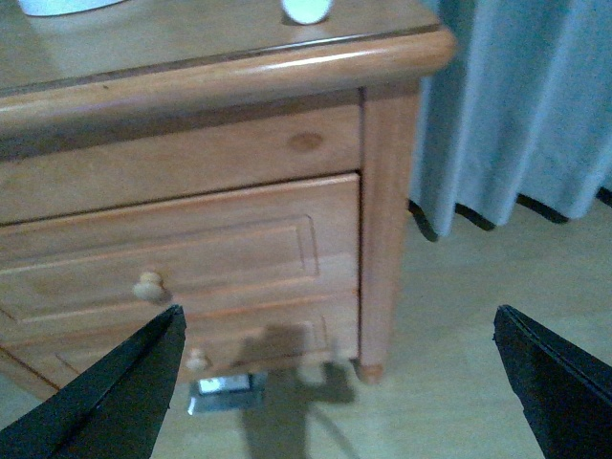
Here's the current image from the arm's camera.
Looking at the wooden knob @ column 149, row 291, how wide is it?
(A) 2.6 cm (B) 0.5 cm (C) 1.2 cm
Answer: (A) 2.6 cm
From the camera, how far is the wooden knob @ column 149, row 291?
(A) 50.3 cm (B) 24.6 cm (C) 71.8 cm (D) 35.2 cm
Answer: (D) 35.2 cm
